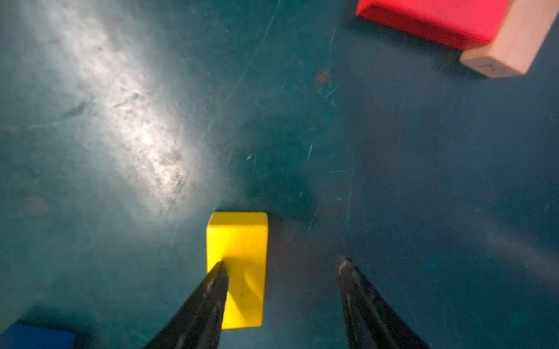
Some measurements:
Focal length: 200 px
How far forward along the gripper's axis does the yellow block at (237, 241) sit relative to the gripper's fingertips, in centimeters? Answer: 0.8 centimeters
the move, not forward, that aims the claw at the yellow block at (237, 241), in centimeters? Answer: left: 2.4 centimeters, up: 1.7 centimeters
